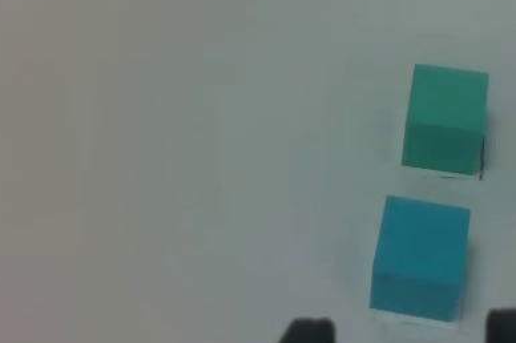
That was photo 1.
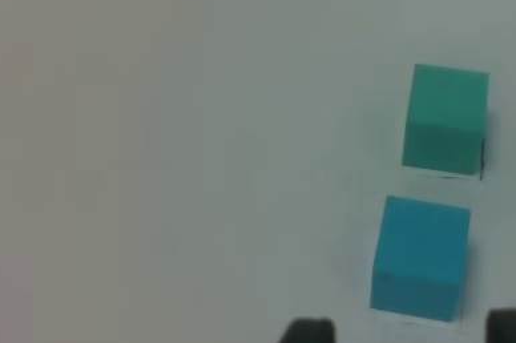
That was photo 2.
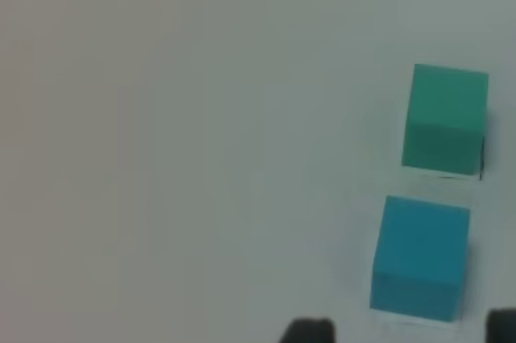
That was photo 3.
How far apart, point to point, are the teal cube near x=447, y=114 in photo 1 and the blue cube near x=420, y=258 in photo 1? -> about 8.6 centimeters
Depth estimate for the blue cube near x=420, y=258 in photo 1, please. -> about 36.3 centimeters
